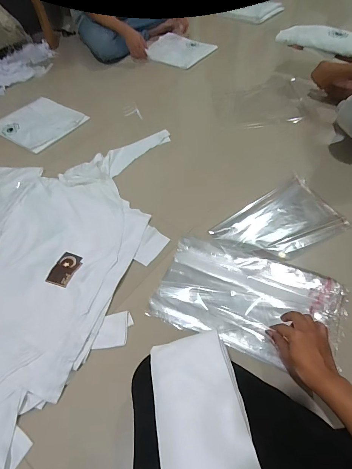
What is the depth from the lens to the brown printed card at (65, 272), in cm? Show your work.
Edges: (75, 254), (53, 284)
Physical span parallel to the image plane ~ 9.5 cm
Apparent span = sqrt((75 - 53)**2 + (284 - 254)**2) = 37 px
Focal length ~ 290 px
Distance from the camera = focal length * physical span / apparent span = 290 * 9.5 / 37 = 74.5 cm
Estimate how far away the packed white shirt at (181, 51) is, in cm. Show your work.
Edges: (146, 52), (217, 46)
Physical span parallel to the image plane ~ 37.4 cm
Apparent span = sqrt((217 - 146)**2 + (52 - 46)**2) = 71 px
Distance from the camera = focal length * physical span / apparent span = 290 * 37.4 / 71 = 152.8 cm
